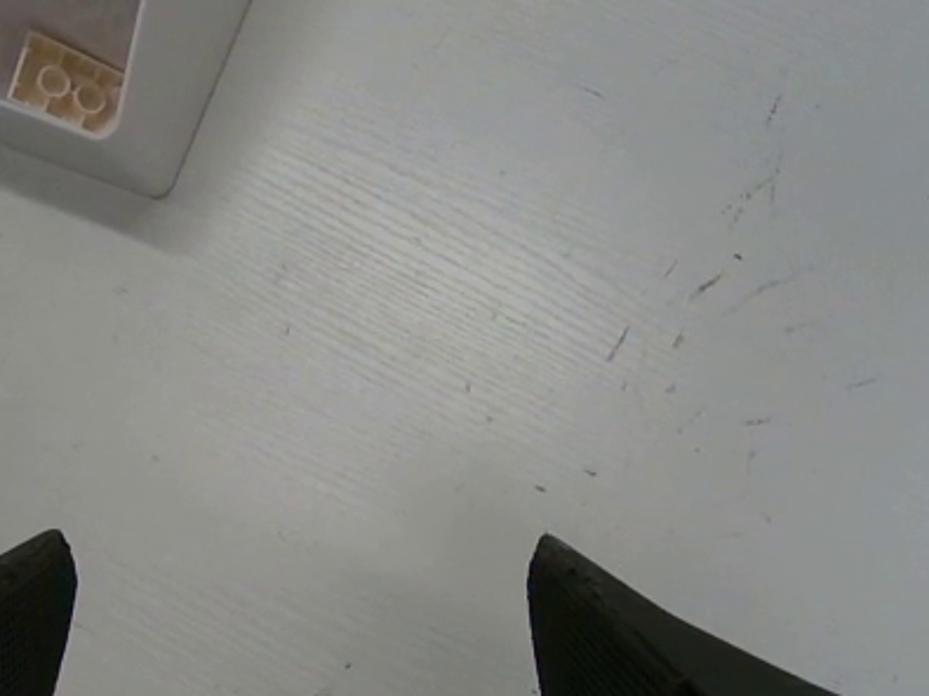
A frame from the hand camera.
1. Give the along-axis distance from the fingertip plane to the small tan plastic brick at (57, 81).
29.3 centimetres
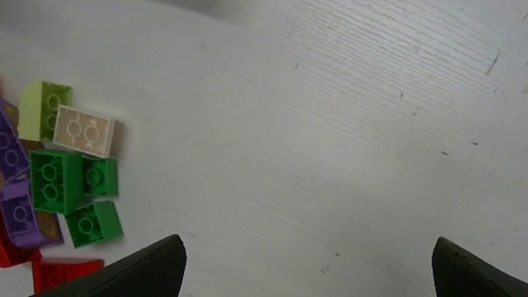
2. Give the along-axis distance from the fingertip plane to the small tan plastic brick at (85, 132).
16.8 centimetres
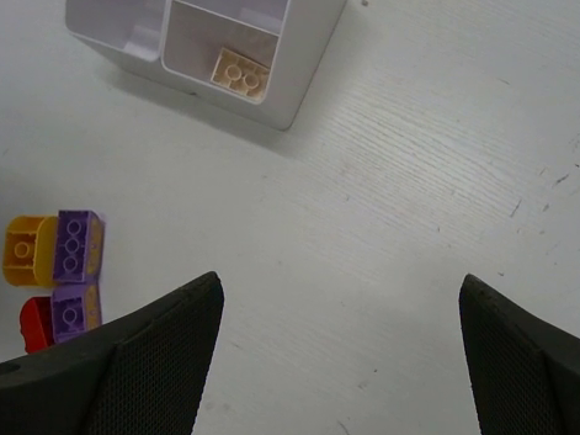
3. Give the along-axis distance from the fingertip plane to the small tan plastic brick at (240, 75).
28.7 centimetres
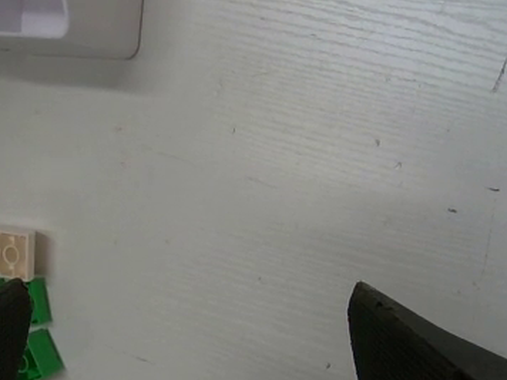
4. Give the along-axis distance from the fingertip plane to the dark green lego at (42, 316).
11.6 centimetres
